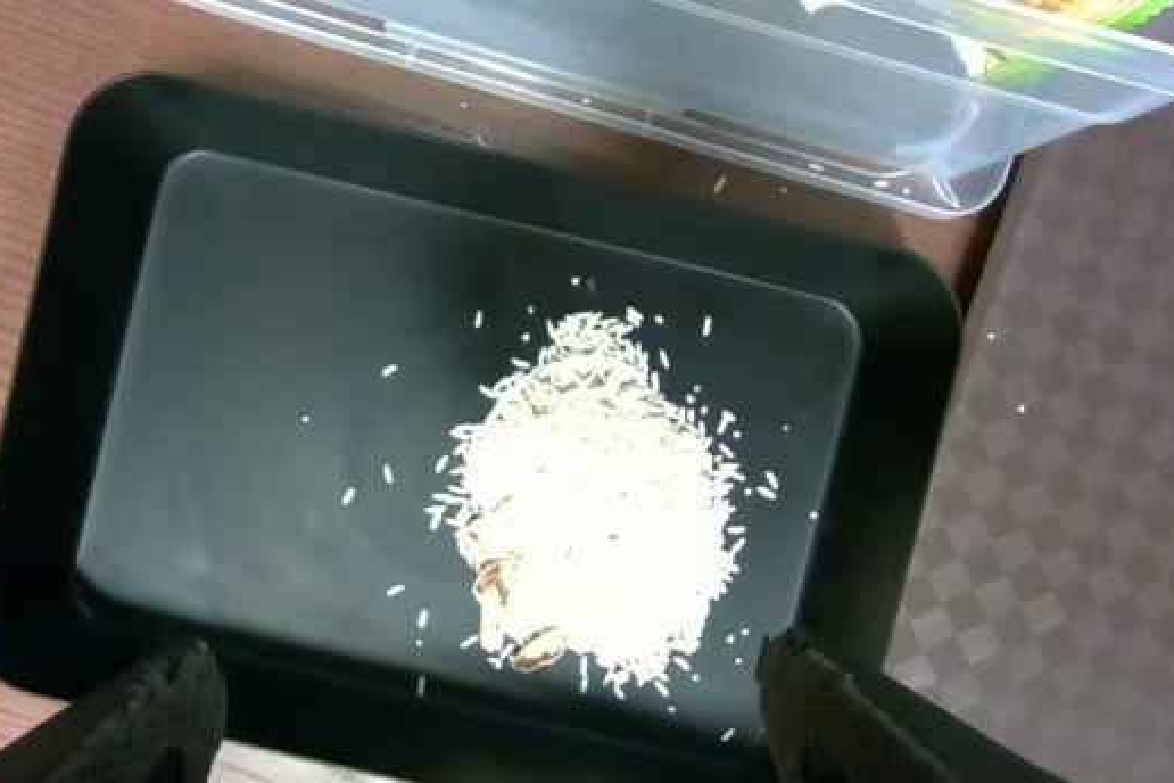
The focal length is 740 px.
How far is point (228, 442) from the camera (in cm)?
25.3
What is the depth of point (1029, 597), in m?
0.257
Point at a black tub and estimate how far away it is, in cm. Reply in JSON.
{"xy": [287, 246], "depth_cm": 25.2}
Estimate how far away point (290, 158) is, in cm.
24.4
